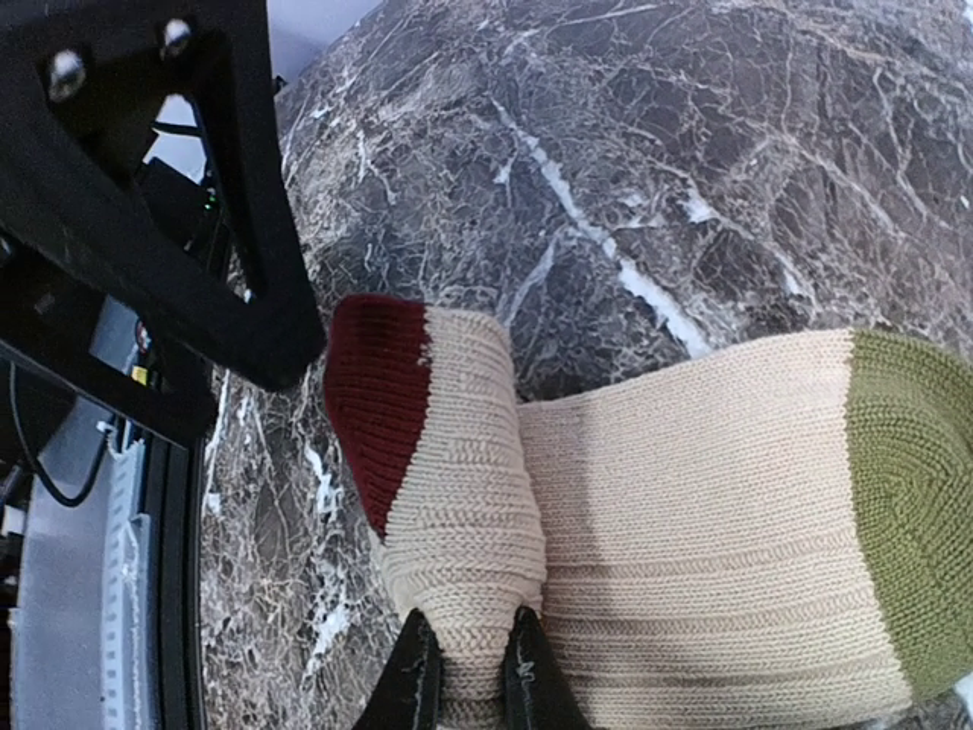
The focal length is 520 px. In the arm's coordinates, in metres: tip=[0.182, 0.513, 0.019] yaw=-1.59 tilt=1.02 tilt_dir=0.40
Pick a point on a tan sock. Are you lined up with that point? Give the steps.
Tan sock: pixel (754, 505)
Going straight down, the gripper lands at: (473, 630)
Gap right in the picture ≈ 0.054 m
Gap up in the picture ≈ 0.019 m
Picture right, in the arm's axes = (cos(yaw), sin(yaw)) = (cos(-1.59), sin(-1.59)) = (-0.019, -1.000)
Picture up, in the arm's axes = (-sin(yaw), cos(yaw)) = (1.000, -0.019)
Move = gap right * picture right + gap up * picture up = 0.054 * (-0.019, -1.000) + 0.019 * (1.000, -0.019) = (0.018, -0.054) m
Target = tip + move = (0.182, 0.513) + (0.018, -0.054) = (0.200, 0.459) m
Distance to move = sqrt(0.018^2 + (-0.054)^2) = 0.057 m
Lined up (within 0.02 m)? 0.057 >= 0.02, so no
